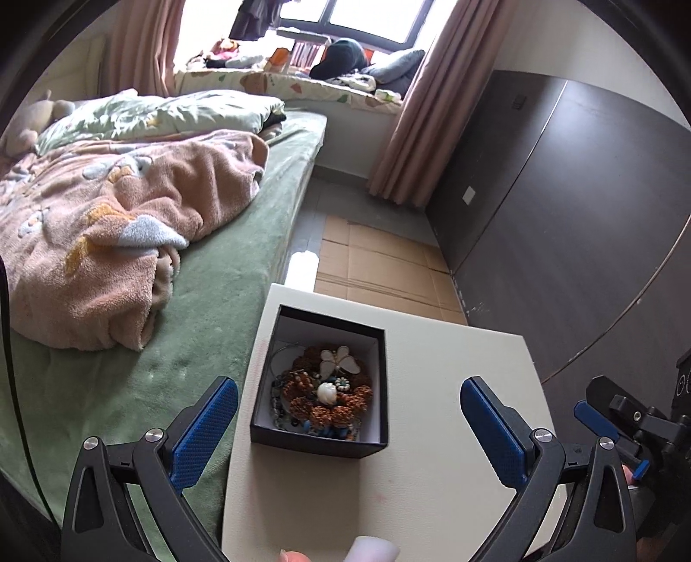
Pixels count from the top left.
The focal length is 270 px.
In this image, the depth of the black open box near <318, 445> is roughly 18.5 cm.
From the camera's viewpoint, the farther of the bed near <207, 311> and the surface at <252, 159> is the surface at <252, 159>.
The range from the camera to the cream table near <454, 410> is 28.4 cm.
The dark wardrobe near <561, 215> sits 65.5 cm from the camera.
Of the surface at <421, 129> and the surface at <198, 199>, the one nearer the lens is the surface at <198, 199>.
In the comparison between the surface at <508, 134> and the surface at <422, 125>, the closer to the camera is the surface at <508, 134>.
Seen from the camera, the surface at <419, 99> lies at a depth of 112.0 cm.
